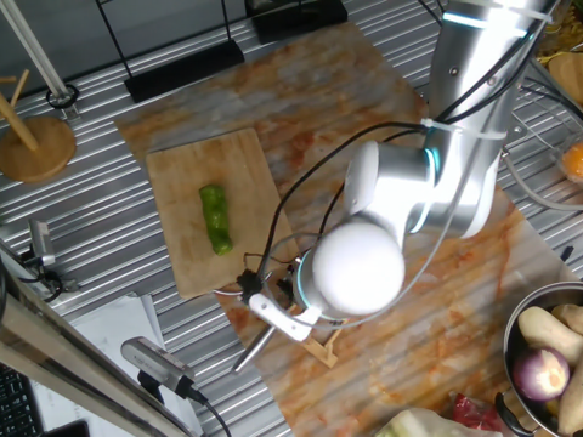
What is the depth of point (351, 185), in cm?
59.5
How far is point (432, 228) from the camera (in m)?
0.637
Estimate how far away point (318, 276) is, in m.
0.523
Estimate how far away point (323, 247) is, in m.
0.524
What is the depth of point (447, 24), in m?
0.574
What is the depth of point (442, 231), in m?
0.641
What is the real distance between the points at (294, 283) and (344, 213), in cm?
15.2
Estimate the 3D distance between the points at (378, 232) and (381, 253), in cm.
2.0
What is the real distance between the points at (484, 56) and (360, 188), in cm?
18.1
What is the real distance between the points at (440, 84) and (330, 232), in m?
0.201
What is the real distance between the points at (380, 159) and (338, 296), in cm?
16.8
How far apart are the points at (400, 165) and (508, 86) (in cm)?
13.6
